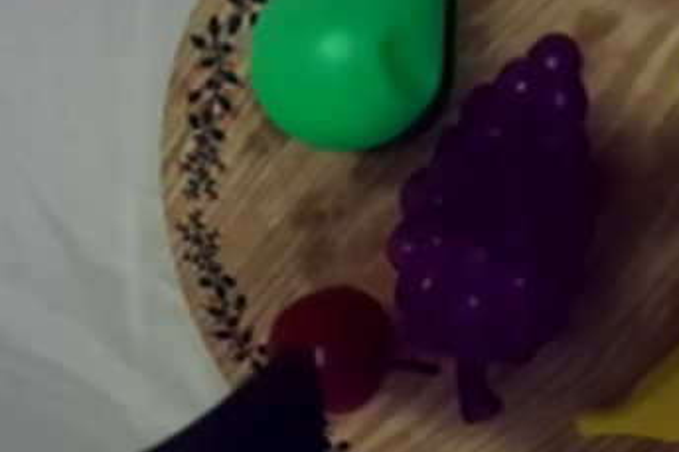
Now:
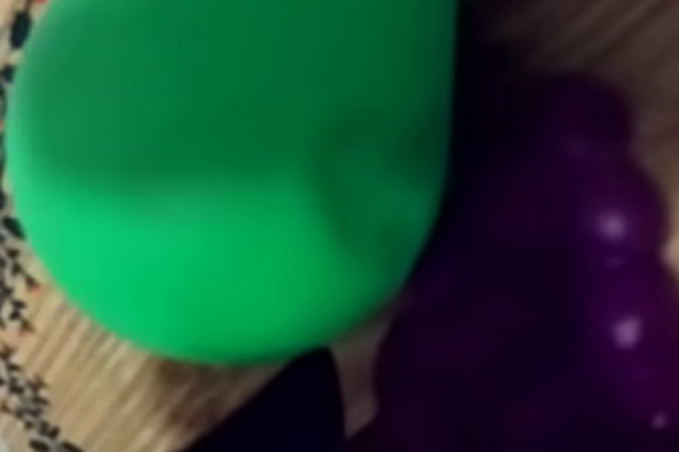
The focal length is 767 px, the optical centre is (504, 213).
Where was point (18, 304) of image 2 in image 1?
[211, 183]
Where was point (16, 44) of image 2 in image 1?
[232, 32]
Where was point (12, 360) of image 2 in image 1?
[200, 218]
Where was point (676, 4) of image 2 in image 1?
[553, 1]
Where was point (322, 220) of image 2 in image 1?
[386, 69]
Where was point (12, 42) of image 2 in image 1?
[229, 31]
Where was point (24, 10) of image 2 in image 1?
[238, 14]
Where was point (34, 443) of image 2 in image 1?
[202, 279]
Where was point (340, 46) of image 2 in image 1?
[395, 6]
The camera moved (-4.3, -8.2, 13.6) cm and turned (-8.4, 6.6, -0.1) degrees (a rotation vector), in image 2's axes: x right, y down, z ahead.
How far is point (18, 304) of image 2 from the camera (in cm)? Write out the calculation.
Match in image 1: (211, 183)
Lens distortion: too large to triangulate
Estimated depth ≈ 16.3 cm
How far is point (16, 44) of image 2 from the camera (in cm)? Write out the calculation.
Match in image 1: (232, 32)
Lens distortion: too large to triangulate
Estimated depth ≈ 13.6 cm
